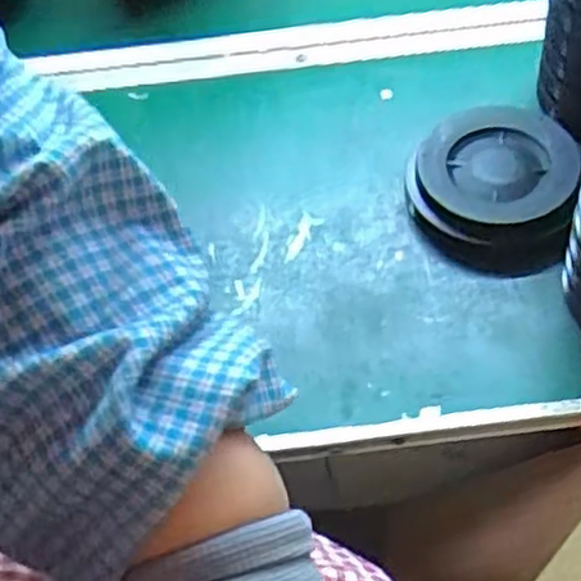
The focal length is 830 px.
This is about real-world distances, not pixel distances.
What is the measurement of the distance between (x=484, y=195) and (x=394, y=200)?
68mm

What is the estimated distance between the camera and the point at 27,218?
24.4 cm

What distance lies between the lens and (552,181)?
1.812ft

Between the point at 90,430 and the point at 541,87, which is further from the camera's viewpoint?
the point at 541,87

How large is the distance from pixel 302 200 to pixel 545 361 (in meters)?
0.217

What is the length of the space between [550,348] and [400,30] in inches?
12.58

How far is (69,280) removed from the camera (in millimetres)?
252

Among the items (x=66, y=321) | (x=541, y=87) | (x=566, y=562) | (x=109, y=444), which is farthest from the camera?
(x=541, y=87)

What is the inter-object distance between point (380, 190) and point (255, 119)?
113 millimetres

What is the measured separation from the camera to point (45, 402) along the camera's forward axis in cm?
23.4

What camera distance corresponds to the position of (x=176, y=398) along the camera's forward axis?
232 mm

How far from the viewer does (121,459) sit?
0.220 m

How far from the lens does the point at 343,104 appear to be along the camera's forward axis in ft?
2.144

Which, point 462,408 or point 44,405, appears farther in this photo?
point 462,408

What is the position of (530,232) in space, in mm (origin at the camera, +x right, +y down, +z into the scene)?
(156, -38, 537)

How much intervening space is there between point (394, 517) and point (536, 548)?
0.145 metres

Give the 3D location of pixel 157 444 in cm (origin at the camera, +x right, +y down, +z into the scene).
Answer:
(-3.5, 4.1, 22.1)

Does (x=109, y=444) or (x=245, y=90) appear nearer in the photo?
(x=109, y=444)

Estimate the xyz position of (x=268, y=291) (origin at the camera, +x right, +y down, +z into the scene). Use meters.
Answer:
(-0.014, 0.001, 0.552)

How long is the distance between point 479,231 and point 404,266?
0.054m

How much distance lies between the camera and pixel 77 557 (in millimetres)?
238

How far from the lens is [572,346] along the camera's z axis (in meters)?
0.497

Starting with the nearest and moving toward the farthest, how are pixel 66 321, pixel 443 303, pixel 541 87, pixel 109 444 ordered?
pixel 109 444 → pixel 66 321 → pixel 443 303 → pixel 541 87
